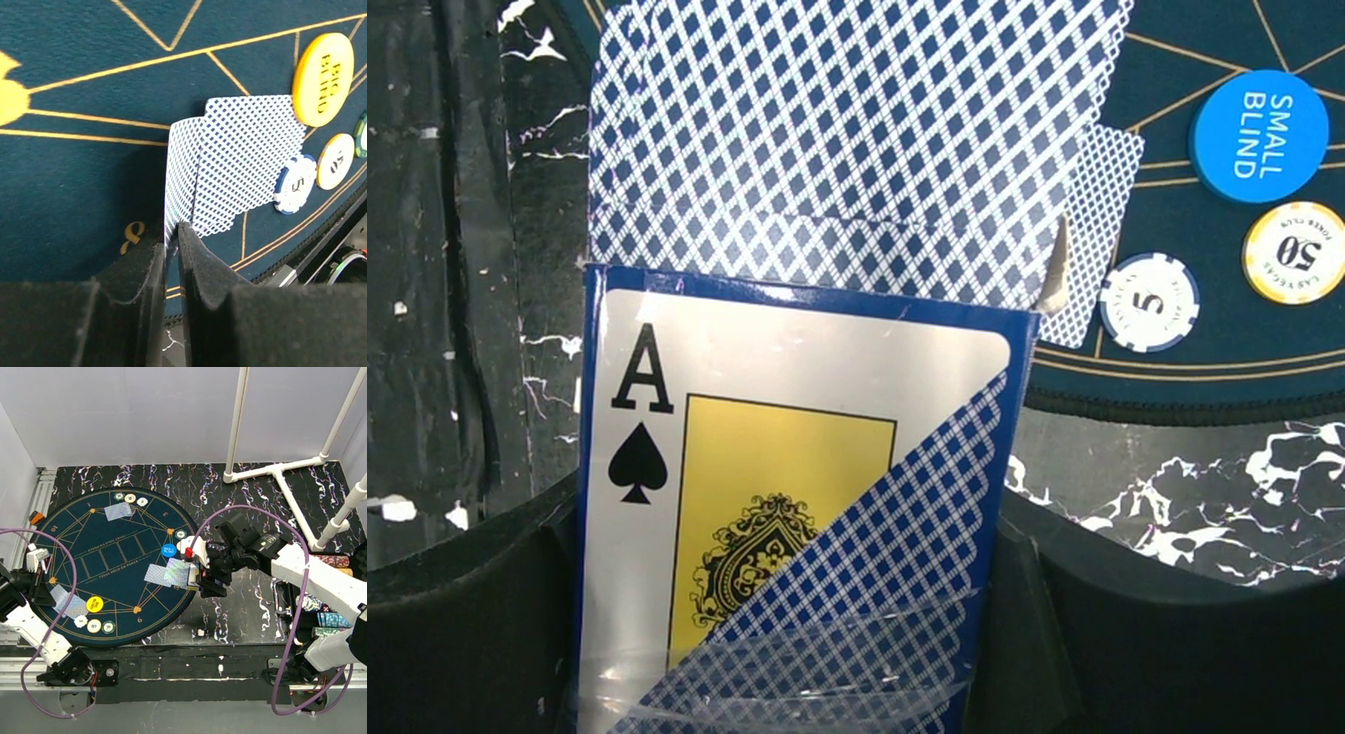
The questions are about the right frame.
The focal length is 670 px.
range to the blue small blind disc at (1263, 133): 10.0 inches
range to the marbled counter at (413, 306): 11.5 inches
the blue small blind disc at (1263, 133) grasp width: 2.0 inches
